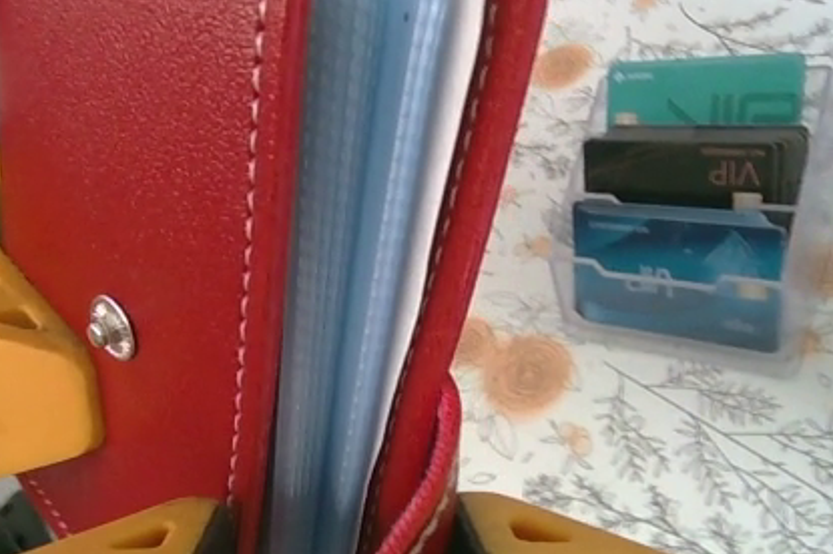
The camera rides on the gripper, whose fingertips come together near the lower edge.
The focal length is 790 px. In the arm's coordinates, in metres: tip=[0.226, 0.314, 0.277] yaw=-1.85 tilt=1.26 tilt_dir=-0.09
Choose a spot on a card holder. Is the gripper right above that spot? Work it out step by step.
Card holder: pixel (171, 209)
Going straight down, the gripper lands at: (338, 535)
Gap right in the image ≈ 0.002 m
Gap up in the image ≈ 0.022 m
Image right, in the arm's axes = (cos(yaw), sin(yaw)) = (cos(-1.85), sin(-1.85)) = (-0.276, -0.961)
Image up, in the arm's axes = (-sin(yaw), cos(yaw)) = (0.961, -0.276)
Move = gap right × image right + gap up × image up = 0.002 × (-0.276, -0.961) + 0.022 × (0.961, -0.276) = (0.021, -0.008) m
Goal = tip + move = (0.226, 0.314) + (0.021, -0.008) = (0.247, 0.306) m
Distance to move = √(0.021² + (-0.008)²) = 0.022 m
Lined up (within 0.02 m)? 0.022 ≥ 0.02, so no
